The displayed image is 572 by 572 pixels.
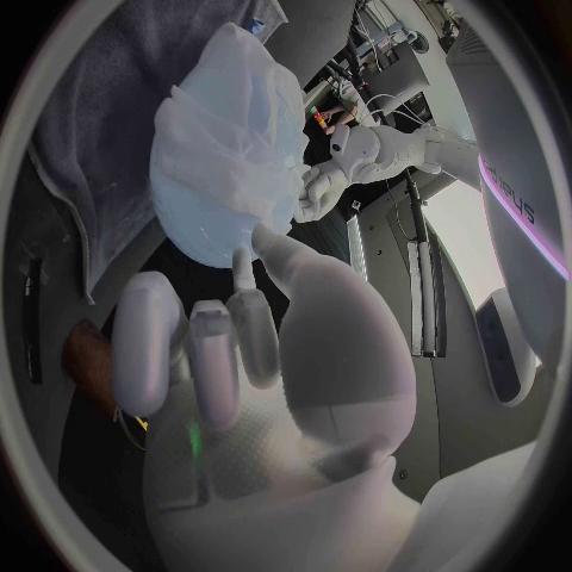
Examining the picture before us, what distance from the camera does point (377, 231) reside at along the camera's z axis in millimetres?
2108

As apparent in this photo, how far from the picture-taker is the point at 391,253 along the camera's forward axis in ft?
5.78

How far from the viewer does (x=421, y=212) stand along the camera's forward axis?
48.8cm

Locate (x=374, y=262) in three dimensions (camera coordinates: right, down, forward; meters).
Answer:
(1.236, -0.250, 1.906)

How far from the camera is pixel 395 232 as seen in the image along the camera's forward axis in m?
1.84

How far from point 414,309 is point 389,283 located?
1.40 m

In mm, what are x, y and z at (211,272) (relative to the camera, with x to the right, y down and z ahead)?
(-323, -53, 704)

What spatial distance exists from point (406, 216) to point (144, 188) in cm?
261.9

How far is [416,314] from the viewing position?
0.46 meters

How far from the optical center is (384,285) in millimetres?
1661

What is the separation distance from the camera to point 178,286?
0.58 meters

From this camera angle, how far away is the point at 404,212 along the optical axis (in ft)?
5.97

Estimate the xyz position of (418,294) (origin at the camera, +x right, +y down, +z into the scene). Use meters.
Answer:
(0.511, 0.025, 0.467)

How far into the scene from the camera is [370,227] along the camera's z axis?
2.27 metres
